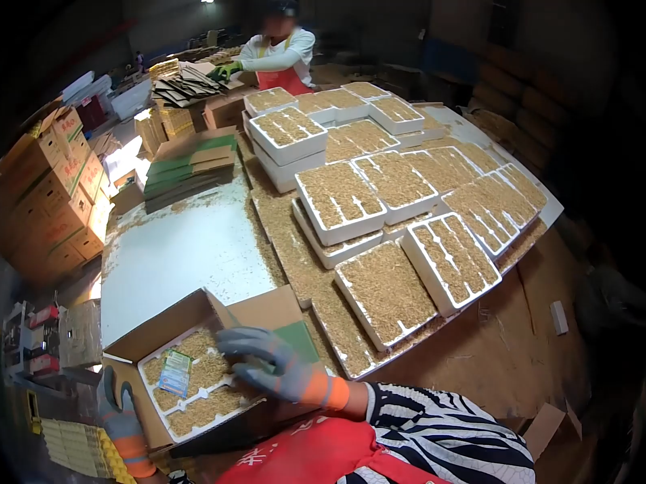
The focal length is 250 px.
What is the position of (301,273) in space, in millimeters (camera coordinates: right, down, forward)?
(-60, 88, 702)

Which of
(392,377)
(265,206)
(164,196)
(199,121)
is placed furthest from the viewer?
(199,121)

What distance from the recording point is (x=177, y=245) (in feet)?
2.826

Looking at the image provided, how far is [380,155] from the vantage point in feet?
2.627

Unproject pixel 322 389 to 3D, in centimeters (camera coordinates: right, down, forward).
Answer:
(-0.1, 19.4, 28.7)

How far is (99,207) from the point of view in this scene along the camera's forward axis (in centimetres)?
179.8

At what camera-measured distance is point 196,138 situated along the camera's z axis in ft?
3.527

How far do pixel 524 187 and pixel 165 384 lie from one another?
1278mm

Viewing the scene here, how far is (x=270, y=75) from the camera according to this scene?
3.779ft

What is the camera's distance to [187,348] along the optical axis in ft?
1.275

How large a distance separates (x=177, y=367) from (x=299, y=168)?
672 mm

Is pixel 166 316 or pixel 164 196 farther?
pixel 164 196

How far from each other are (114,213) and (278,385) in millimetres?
1321

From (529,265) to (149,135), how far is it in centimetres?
532.6

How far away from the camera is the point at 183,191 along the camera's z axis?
974 millimetres

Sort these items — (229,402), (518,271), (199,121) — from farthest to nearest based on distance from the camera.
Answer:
(199,121) > (518,271) > (229,402)

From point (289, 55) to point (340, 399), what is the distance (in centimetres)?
135.4

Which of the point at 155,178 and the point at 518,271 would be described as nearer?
the point at 155,178

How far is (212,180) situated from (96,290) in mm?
1847

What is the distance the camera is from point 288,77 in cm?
117.3

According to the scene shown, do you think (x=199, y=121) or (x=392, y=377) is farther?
(x=199, y=121)

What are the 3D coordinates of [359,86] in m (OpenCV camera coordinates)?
(0.215, -0.921, 1.251)

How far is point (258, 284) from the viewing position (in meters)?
0.756
